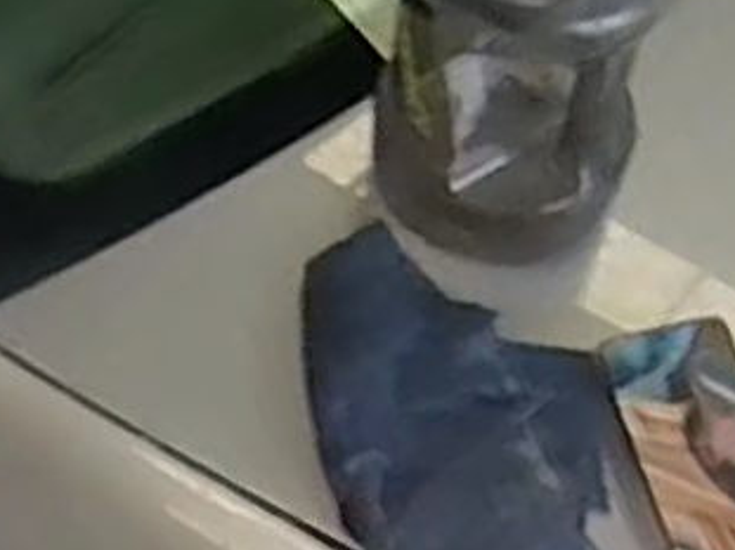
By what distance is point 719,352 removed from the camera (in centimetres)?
75.1

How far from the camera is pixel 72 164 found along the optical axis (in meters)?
0.822

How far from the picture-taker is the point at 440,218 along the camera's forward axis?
76.5 centimetres

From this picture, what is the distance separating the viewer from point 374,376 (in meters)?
0.735

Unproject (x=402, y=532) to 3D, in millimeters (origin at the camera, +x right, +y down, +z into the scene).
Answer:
(17, 127, 705)

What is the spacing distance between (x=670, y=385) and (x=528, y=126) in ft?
0.510

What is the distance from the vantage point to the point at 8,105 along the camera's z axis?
0.861 meters

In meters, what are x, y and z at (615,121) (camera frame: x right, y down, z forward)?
(0.128, -0.079, 0.758)

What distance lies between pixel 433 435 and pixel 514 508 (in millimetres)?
54

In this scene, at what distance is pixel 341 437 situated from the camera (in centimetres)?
72.4

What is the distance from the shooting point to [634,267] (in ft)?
6.957

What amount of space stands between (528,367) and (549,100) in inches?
5.40

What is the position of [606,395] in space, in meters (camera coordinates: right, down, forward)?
(0.121, 0.062, 0.738)

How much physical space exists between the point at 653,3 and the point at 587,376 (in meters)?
0.188

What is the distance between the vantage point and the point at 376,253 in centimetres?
77.1

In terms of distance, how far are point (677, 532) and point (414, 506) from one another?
0.420ft

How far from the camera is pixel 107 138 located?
2.781 ft
